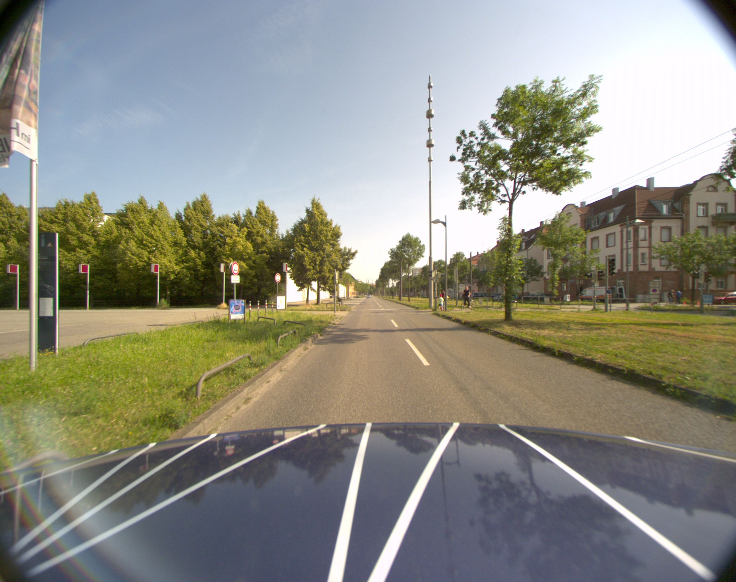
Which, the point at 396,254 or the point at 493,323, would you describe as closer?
the point at 493,323

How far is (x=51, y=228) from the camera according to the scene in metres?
27.9

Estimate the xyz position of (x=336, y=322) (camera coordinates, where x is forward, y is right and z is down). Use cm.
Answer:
(1466, -190, 159)

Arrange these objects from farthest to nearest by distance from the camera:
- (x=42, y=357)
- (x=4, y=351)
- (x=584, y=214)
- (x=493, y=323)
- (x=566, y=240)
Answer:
(x=584, y=214) > (x=566, y=240) > (x=493, y=323) > (x=4, y=351) > (x=42, y=357)

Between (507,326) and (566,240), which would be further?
(566,240)

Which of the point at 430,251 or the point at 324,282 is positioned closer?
the point at 430,251

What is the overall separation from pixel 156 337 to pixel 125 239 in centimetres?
2803

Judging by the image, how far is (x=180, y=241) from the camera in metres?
26.2

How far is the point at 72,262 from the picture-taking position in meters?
24.3

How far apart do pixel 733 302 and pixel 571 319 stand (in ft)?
98.8

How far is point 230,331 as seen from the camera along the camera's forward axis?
380 inches

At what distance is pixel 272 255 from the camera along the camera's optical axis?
28.6 metres

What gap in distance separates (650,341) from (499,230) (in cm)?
555

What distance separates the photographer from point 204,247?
28.6 meters

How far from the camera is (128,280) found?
24160 mm

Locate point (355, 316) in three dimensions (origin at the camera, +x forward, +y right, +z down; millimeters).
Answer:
(17976, -1000, 1575)

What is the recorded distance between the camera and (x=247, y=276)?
2492 centimetres

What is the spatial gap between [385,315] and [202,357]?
44.8 ft

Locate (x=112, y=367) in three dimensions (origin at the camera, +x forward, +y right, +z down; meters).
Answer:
(5.28, -5.24, 1.49)

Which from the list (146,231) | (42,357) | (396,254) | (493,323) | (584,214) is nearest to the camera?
(42,357)

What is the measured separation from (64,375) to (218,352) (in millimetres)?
2581

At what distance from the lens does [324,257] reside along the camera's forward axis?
81.0ft

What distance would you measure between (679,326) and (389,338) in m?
11.9
